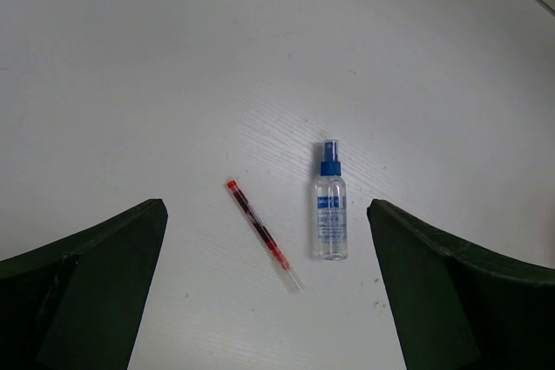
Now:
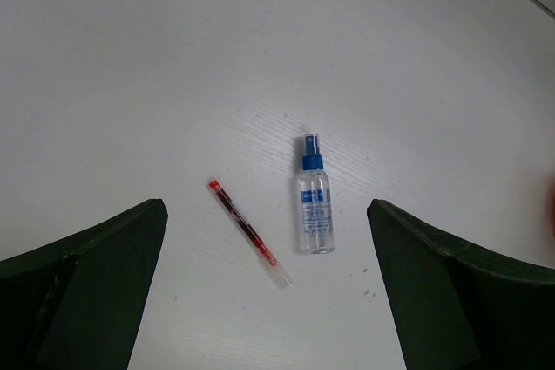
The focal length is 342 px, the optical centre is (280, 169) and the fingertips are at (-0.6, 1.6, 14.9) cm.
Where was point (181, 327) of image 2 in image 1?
[191, 325]
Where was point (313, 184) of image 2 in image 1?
[330, 190]
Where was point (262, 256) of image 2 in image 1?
[275, 259]
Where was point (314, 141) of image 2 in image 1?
[334, 148]
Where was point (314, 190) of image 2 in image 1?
[330, 196]
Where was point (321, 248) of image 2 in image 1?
[335, 254]
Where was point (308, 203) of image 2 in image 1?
[324, 209]
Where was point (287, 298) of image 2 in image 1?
[298, 302]
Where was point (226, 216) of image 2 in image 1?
[242, 216]
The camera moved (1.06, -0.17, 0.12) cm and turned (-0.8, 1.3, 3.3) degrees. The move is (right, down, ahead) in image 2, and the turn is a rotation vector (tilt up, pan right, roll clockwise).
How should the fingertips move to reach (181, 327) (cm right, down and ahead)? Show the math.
Match in image 1: (191, 325)
Lens distortion: small
With the camera's turn undone = (191, 325) rotated by (0.8, -1.3, -3.3) degrees = (192, 325)
Parallax in x = 192 - 181 = 11 px
Pixels from centre = 192 - 280 = -88 px
Depth = (focal length × move right - pixels from centre × move ahead) / parallax = (342 × 1.06 - (-88) × 0.12) / 11 = (362.52 - (-10.56)) / 11 = 373.08 / 11 = 33.9 cm
Right of the camera ≈ -9.9 cm
Down from the camera ≈ 15.9 cm
Offset = (right, down, depth) - fingertips = (-9.9, 15.9, 33.9) - (-0.6, 1.6, 14.9) = (-9.3, 14.3, 19.0) cm
Between the fingers? no
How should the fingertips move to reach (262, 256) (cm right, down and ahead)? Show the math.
Match in image 1: (275, 259)
Lens distortion: small
With the camera's turn undone = (275, 259) rotated by (0.8, -1.3, -3.3) degrees = (272, 254)
Parallax in x = 272 - 262 = 10 px
Pixels from centre = 272 - 280 = -8 px
Depth = (focal length × move right - pixels from centre × move ahead) / parallax = (342 × 1.06 - (-8) × 0.12) / 10 = (362.52 - (-0.96)) / 10 = 363.48 / 10 = 36.3 cm
Right of the camera = (x - centre x) × depth / focal length = (262 - 280) × 36.3 / 342 = -1.9 cm
Down from the camera = (y - centre y) × depth / focal length = (256 - 169) × 36.3 / 342 = 9.2 cm
Offset = (right, down, depth) - fingertips = (-1.9, 9.2, 36.3) - (-0.6, 1.6, 14.9) = (-1.3, 7.6, 21.4) cm
Between the fingers? no
